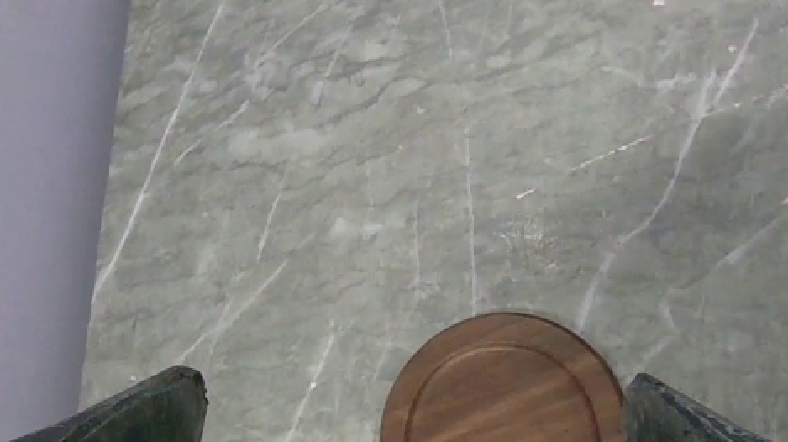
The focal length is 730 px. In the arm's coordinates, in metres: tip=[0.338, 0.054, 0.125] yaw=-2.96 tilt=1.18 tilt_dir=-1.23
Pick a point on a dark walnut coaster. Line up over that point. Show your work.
Dark walnut coaster: pixel (501, 422)
Spot straight below the gripper: (533, 426)
Offset right in the image ~ -0.011 m
Offset up in the image ~ 0.002 m
Image right, in the arm's axes = (cos(yaw), sin(yaw)) = (cos(-2.96), sin(-2.96)) = (-0.984, -0.181)
Image up, in the arm's axes = (-sin(yaw), cos(yaw)) = (0.181, -0.984)
Move = offset right * image right + offset up * image up = -0.011 * (-0.984, -0.181) + 0.002 * (0.181, -0.984) = (0.011, 0.000) m
Goal = tip + move = (0.338, 0.054) + (0.011, 0.000) = (0.349, 0.054) m
Length of the move = sqrt(0.011**2 + 0.000**2) = 0.011 m
Lined up before the move (within 0.02 m)? 0.011 < 0.02, so yes
